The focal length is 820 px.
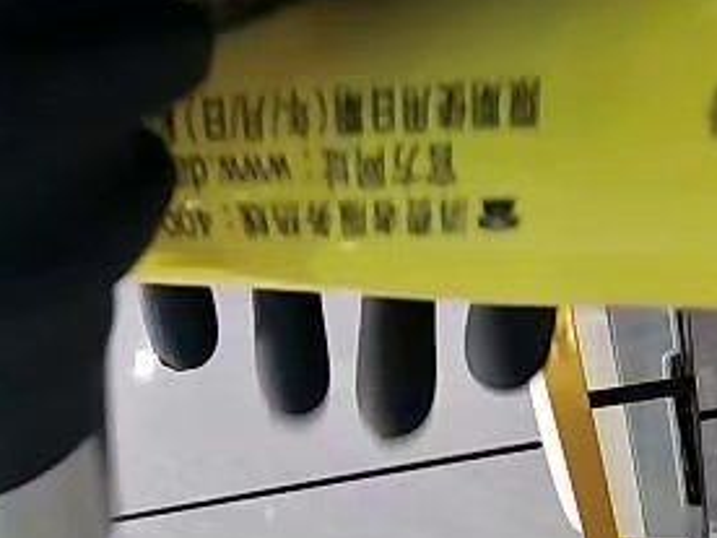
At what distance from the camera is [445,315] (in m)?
0.477

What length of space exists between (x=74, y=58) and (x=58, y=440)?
0.160ft

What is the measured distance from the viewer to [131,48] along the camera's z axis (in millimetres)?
67

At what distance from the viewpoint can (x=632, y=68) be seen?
0.259 feet

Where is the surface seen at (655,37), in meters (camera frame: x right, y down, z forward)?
(0.026, -0.020, 0.077)

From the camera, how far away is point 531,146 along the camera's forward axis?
92 mm

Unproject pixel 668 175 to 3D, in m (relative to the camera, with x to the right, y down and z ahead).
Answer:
(0.029, -0.008, 0.080)

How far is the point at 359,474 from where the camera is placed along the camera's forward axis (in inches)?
21.76

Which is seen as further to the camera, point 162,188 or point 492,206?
point 492,206

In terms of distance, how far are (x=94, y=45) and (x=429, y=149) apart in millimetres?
44

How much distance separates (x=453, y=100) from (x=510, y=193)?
0.51 inches

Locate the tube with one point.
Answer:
(629, 133)

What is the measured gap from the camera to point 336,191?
10.5 cm

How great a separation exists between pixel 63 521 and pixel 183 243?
3.9cm

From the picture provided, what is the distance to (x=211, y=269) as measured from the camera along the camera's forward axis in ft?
0.356

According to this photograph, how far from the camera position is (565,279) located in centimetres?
9.3

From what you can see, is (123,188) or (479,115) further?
(479,115)
